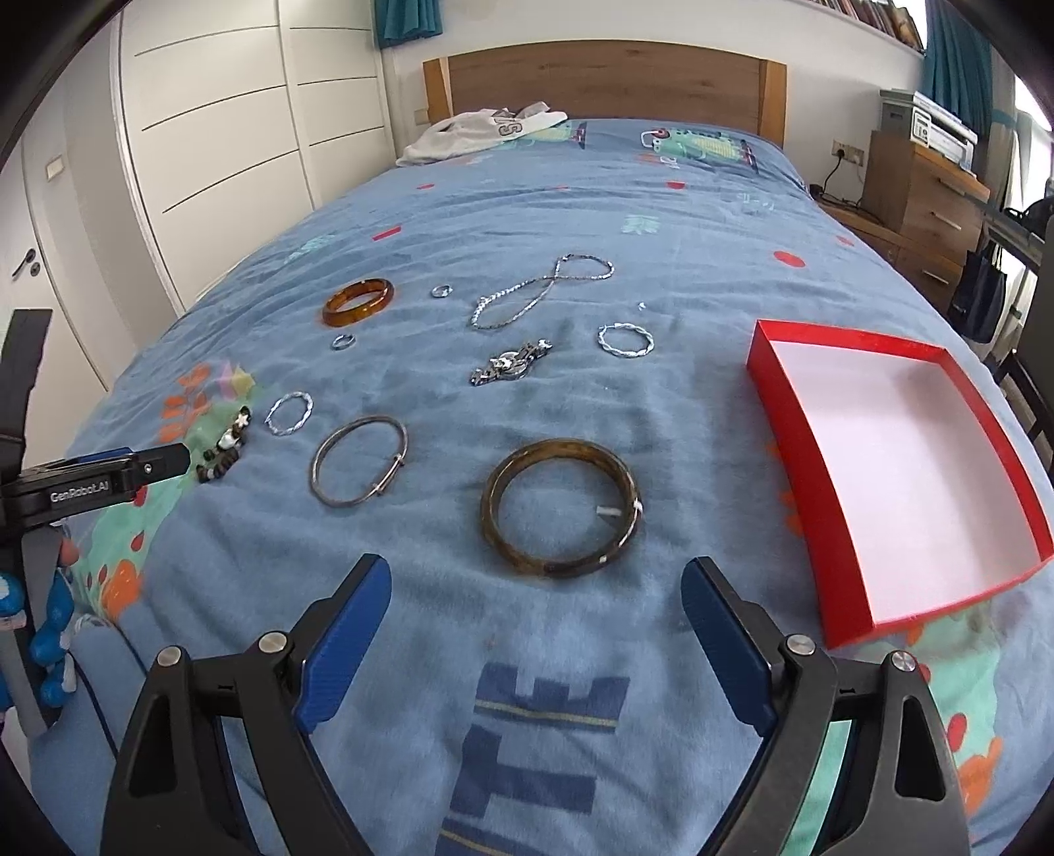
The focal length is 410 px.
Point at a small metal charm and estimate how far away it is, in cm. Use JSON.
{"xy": [506, 367], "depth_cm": 26.7}
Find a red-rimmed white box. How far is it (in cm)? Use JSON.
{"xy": [873, 438], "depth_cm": 20.4}
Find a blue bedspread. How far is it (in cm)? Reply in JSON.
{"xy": [510, 714], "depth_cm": 13.6}
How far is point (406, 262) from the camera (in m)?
0.41
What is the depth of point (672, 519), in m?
0.18
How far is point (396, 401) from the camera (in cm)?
26.1
